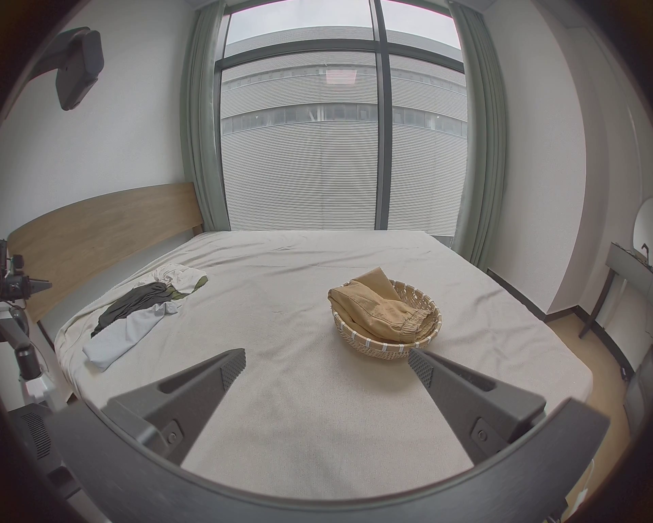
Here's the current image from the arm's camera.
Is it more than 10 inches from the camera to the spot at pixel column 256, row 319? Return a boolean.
true

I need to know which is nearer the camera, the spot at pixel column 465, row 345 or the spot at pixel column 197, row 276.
the spot at pixel column 465, row 345

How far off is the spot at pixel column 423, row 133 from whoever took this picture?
approx. 42.4 inches

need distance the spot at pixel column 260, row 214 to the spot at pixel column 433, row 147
approx. 61.7 inches

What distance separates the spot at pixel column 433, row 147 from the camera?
approx. 43.6 inches

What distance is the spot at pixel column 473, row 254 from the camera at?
approx. 50.7 inches

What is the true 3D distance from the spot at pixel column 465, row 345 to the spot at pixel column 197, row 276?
approx. 38.0 inches

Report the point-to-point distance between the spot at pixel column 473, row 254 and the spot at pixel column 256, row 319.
approx. 68.6 inches

